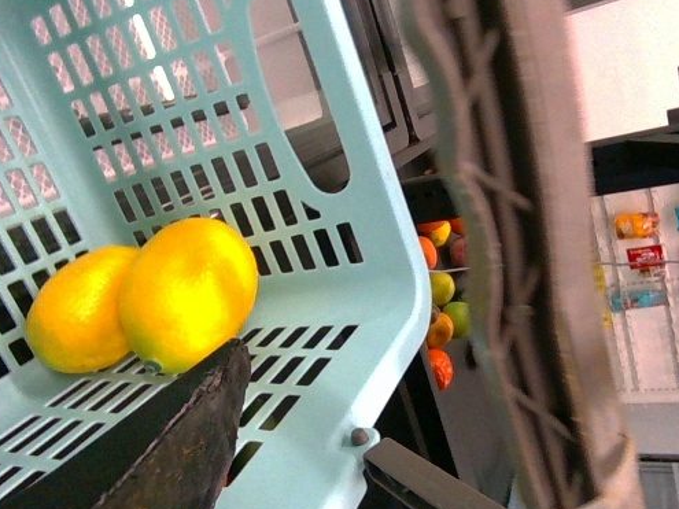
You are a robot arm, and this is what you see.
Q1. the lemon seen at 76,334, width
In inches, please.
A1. about 1.7 in

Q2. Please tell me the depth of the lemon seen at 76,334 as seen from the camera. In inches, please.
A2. about 10.9 in

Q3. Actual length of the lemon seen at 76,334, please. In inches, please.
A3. about 2.4 in

